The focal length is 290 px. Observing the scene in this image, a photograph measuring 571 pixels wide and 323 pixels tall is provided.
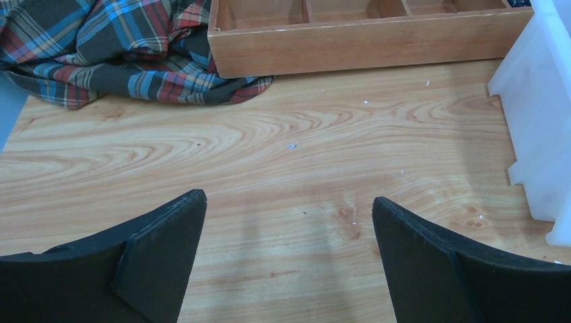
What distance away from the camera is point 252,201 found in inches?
9.18

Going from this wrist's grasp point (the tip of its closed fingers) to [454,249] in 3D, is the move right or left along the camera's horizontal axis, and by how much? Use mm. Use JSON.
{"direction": "right", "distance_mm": 47}

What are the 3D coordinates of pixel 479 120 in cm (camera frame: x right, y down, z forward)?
(16.5, -3.9, 25.2)

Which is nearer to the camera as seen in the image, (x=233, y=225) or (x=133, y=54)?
(x=233, y=225)

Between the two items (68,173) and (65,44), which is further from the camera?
(65,44)

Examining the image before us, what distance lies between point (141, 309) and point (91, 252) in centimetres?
2.9

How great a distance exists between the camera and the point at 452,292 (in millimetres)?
77

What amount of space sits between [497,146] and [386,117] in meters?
0.09

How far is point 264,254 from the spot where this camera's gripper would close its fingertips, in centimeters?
8.0

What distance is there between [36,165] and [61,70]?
0.318ft

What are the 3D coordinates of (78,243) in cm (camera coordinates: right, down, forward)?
(-5.9, 2.2, 8.1)

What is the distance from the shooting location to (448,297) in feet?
0.26

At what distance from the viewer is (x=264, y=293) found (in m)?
0.20

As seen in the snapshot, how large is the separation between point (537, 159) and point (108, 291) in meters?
0.25

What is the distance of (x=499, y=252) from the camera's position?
83 mm

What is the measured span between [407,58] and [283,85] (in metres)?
0.12

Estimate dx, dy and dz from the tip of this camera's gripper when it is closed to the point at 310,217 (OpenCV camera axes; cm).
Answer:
(1.6, 2.2, 7.4)

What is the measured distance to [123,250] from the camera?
7.9cm

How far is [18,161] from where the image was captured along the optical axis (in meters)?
0.28

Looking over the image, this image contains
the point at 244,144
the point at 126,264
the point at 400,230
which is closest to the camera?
the point at 126,264

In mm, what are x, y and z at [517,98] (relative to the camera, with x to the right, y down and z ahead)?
(183, -53, 232)

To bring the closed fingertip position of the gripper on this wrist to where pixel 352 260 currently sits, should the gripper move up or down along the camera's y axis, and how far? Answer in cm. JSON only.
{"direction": "down", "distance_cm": 4.9}

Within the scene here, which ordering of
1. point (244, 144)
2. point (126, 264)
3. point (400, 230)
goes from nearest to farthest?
point (126, 264) < point (400, 230) < point (244, 144)

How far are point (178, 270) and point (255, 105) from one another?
19.4 centimetres

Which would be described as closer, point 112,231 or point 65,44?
point 112,231

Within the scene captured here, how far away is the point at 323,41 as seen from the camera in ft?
0.83

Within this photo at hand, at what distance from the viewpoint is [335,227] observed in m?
0.22
